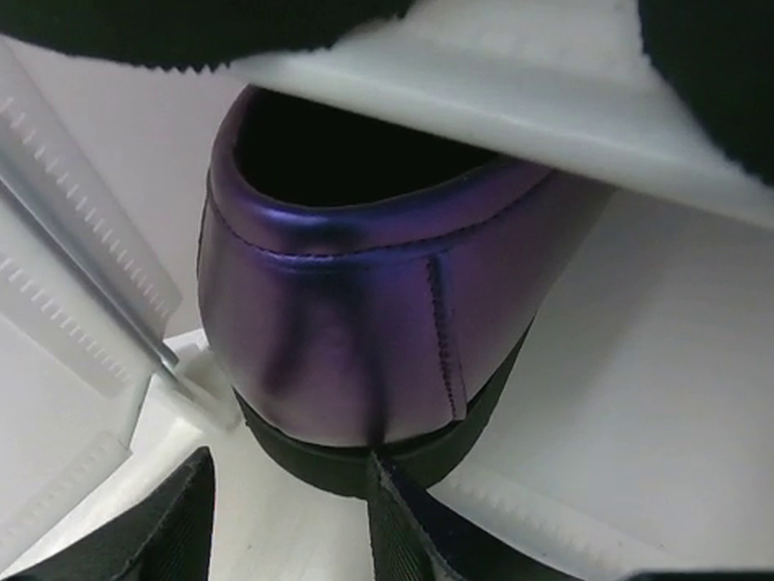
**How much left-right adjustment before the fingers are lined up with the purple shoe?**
15 millimeters right.

